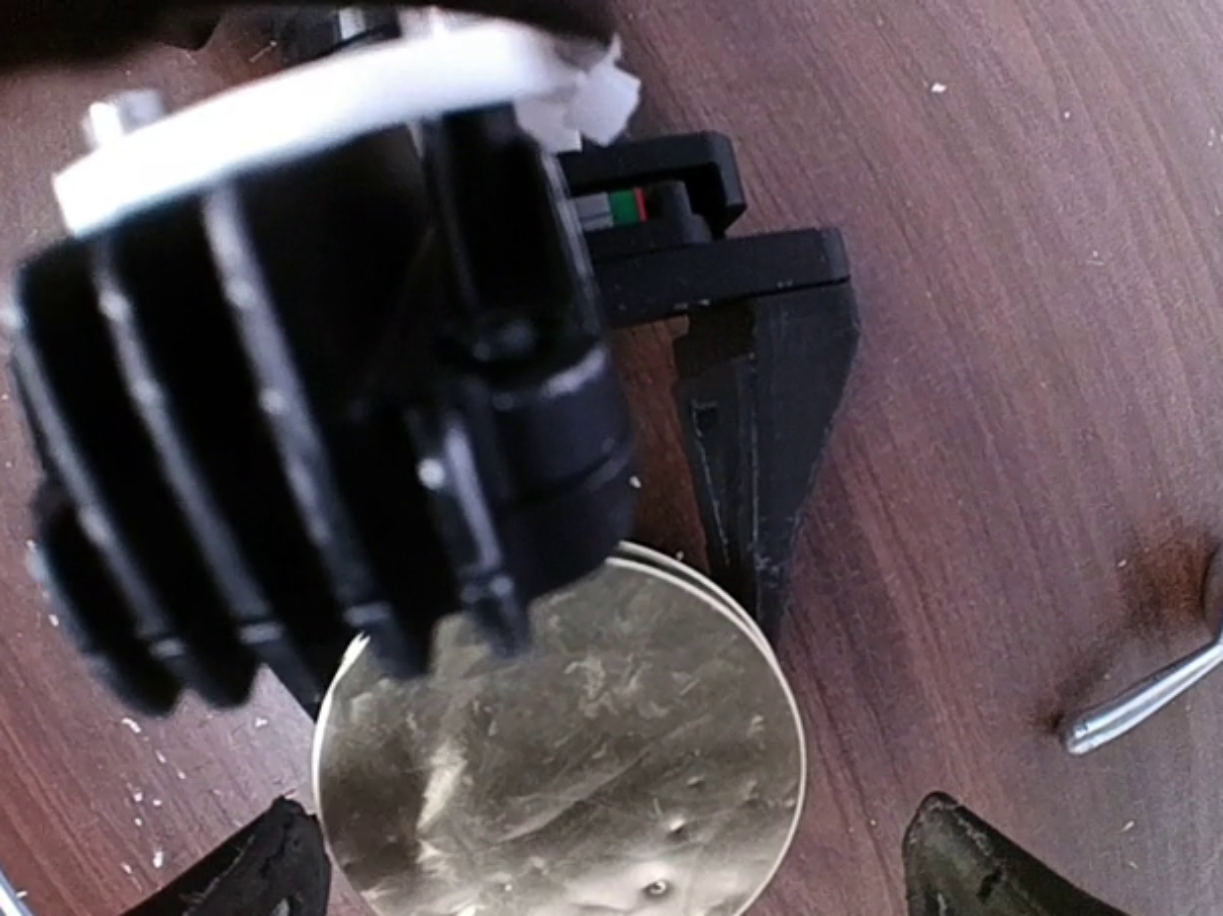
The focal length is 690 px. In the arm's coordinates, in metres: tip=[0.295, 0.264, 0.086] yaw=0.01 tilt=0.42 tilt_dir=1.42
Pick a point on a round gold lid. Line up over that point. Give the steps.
Round gold lid: pixel (585, 803)
Going straight down, the gripper lands at: (608, 814)
Gap right in the picture ≈ -0.004 m
Gap up in the picture ≈ 0.002 m
Picture right, in the arm's axes = (cos(yaw), sin(yaw)) = (cos(0.01), sin(0.01)) = (1.000, 0.010)
Picture up, in the arm's axes = (-sin(yaw), cos(yaw)) = (-0.010, 1.000)
Move = gap right × picture right + gap up × picture up = -0.004 × (1.000, 0.010) + 0.002 × (-0.010, 1.000) = (-0.004, 0.002) m
Goal = tip + move = (0.295, 0.264) + (-0.004, 0.002) = (0.291, 0.266) m
Distance to move = √((-0.004)² + 0.002²) = 0.004 m
Lined up before the move (within 0.02 m)? 0.004 < 0.02, so yes
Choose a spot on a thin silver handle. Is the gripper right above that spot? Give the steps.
Thin silver handle: pixel (1106, 722)
Going straight down, the gripper lands at: (608, 814)
Gap right in the picture ≈ 0.160 m
Gap up in the picture ≈ -0.023 m, ignoring height (the point only appears above the landing spot because of the viewpoint)
Picture right, in the arm's axes = (cos(yaw), sin(yaw)) = (cos(0.01), sin(0.01)) = (1.000, 0.010)
Picture up, in the arm's axes = (-sin(yaw), cos(yaw)) = (-0.010, 1.000)
Move = gap right × picture right + gap up × picture up = 0.160 × (1.000, 0.010) + (-0.023) × (-0.010, 1.000) = (0.160, -0.021) m
Goal = tip + move = (0.295, 0.264) + (0.160, -0.021) = (0.455, 0.243) m
Distance to move = √(0.160² + (-0.021)²) = 0.161 m
Lined up (within 0.02 m)? 0.161 ≥ 0.02, so no
